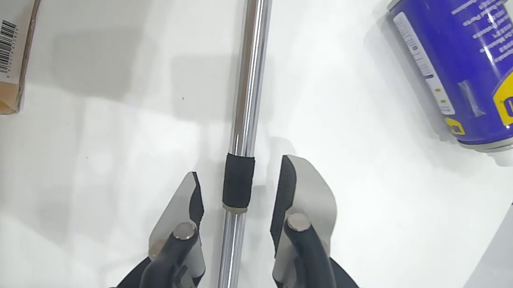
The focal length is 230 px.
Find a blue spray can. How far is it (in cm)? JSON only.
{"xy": [468, 58], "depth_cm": 9.8}
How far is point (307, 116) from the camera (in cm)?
14.8
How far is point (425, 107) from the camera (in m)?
0.141
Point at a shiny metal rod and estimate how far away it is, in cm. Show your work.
Position in the image: (249, 72)
Edges: (229, 146), (254, 149)
Apparent size = sqrt((254 - 229)^2 + (149 - 146)^2) = 25 px
Physical size: about 1.6 cm
Depth = focal length * physical size / apparent size = 230 * 1.6 / 25 = 14.7 cm
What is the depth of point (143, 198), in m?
0.167
